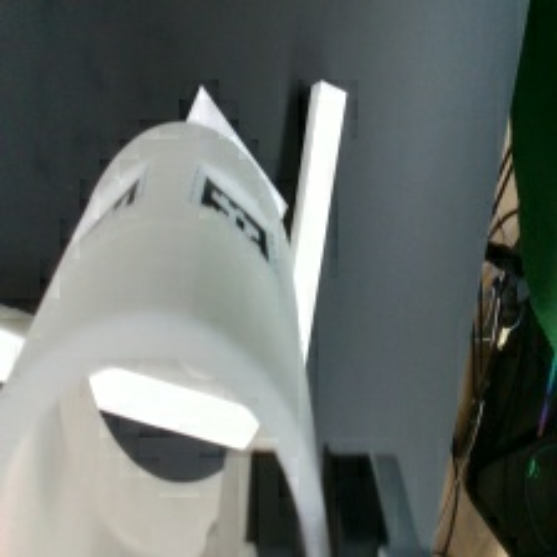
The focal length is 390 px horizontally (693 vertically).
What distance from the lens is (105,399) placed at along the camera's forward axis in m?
0.287

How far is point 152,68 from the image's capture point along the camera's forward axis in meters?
0.300

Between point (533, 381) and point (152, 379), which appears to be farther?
point (533, 381)

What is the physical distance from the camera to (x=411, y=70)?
1.099ft

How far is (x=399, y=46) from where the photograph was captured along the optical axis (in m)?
0.331

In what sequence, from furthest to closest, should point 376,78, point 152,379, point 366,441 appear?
point 366,441 → point 376,78 → point 152,379

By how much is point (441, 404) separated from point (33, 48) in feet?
1.242

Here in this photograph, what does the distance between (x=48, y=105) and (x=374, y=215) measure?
261mm

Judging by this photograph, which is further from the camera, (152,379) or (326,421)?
(326,421)

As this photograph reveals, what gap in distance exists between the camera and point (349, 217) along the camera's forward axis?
0.339m

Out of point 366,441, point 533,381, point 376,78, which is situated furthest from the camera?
point 533,381

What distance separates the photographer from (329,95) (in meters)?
0.294

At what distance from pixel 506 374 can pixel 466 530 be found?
0.336 meters

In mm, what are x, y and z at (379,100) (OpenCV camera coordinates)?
(82, -83, 333)

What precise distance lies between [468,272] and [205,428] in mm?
249

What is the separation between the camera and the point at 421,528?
383 millimetres

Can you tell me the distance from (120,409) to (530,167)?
64.9 centimetres

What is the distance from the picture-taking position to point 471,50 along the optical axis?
13.48 inches

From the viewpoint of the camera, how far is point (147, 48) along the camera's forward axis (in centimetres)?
29.8

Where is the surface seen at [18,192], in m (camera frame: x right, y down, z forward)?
(-0.196, -0.034, 0.293)

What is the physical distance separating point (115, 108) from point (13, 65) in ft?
0.233

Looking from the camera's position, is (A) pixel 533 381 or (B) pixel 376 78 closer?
(B) pixel 376 78

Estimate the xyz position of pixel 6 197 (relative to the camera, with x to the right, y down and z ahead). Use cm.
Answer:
(-20.5, -3.2, 29.2)
